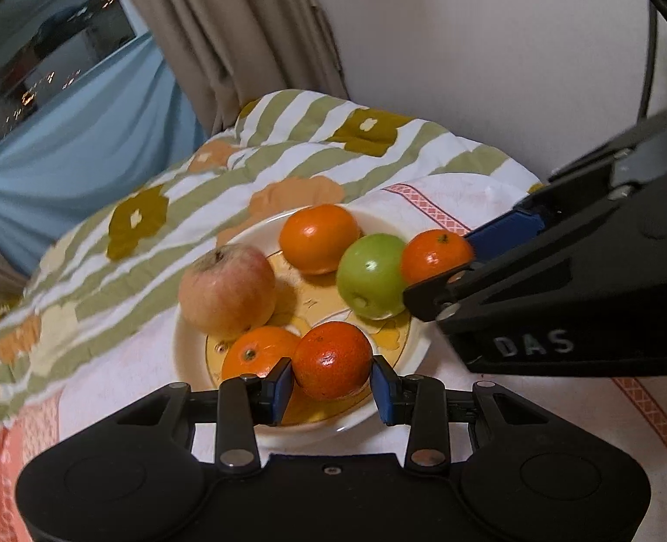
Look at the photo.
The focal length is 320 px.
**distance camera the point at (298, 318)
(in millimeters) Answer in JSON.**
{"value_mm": 237}

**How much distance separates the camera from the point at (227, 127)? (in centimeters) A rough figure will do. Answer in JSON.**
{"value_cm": 111}

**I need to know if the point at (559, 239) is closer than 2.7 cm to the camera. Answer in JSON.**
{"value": false}

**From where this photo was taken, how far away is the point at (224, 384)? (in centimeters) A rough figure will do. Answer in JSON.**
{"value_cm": 10}

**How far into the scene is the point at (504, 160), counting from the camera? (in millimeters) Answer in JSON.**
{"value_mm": 542}

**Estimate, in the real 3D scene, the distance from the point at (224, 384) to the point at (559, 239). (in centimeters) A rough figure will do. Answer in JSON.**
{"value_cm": 11}

